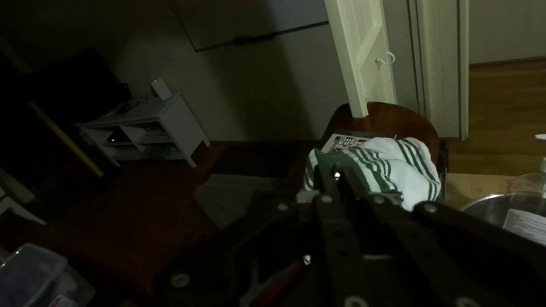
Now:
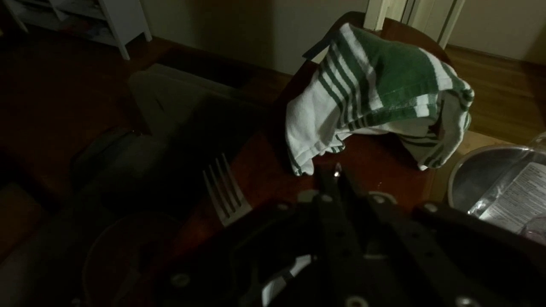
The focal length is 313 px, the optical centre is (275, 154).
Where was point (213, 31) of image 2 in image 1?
[256, 123]
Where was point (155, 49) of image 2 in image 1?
[214, 151]
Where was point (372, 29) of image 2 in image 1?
[360, 116]
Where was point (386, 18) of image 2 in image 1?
[370, 104]
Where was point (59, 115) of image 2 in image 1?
[151, 230]
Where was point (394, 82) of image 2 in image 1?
hidden
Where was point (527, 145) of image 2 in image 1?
[505, 192]
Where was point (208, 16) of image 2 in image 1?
[249, 113]
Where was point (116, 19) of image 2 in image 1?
[180, 138]
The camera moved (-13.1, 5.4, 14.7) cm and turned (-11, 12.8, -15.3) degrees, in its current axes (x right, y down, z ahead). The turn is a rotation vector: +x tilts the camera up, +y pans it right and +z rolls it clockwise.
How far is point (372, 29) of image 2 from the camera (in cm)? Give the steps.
Match in image 1: (360, 116)
Lens distortion: small
Corrected for the turn = (360, 116) rotated by (11, -12.8, 15.3) degrees = (305, 71)
Parallax in x = 305 − 372 = -67 px
Pixels from centre = 305 − 275 = 30 px
Depth = (focal length × move right − pixels from centre × move ahead) ÷ parallax = (313 × (-13.1) − 30 × 14.7) ÷ (-67) = (-4100.3 − 441) ÷ (-67) = -4541.3 ÷ (-67) = 67.8 cm
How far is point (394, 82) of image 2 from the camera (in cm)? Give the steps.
Match in image 1: hidden, so can't triangulate
Depth by eye ≈ 32.4 cm
